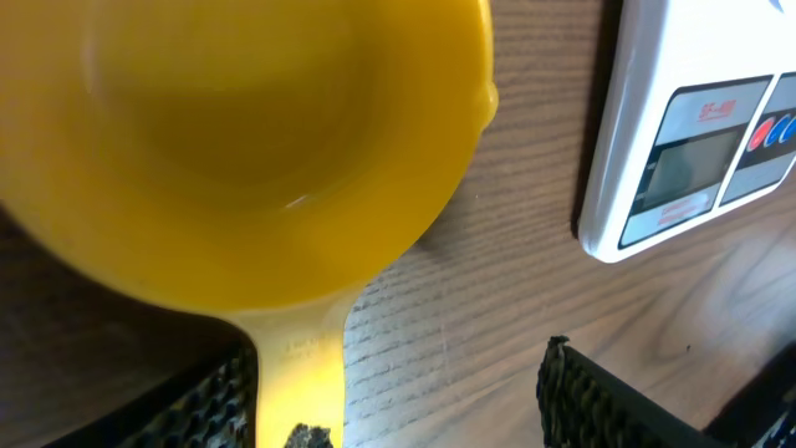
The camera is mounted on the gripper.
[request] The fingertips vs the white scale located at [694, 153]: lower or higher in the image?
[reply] lower
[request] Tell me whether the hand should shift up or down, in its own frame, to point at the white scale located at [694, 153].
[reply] up
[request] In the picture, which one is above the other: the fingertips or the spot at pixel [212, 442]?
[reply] the fingertips
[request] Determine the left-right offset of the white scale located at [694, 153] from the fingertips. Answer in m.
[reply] 0.102 m right
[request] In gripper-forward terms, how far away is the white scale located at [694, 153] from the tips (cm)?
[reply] around 6.5 cm
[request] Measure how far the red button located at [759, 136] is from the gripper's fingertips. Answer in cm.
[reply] around 17.7 cm
